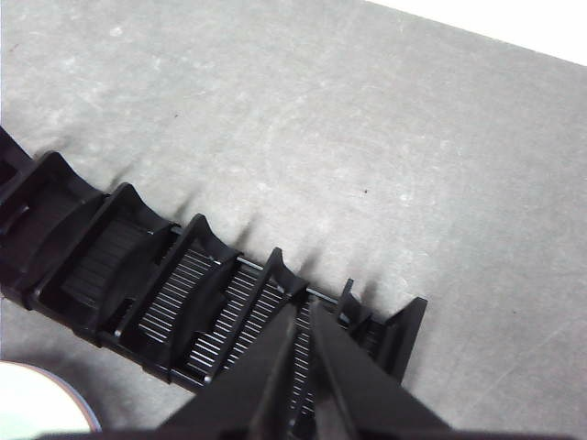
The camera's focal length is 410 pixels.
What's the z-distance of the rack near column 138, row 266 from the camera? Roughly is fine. 14 inches.
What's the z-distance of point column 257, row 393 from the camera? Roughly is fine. 3 inches.
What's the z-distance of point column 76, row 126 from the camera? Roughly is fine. 17 inches.
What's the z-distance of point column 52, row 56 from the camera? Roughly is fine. 19 inches.
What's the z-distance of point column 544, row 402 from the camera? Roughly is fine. 13 inches.
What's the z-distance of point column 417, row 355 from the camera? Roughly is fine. 13 inches.
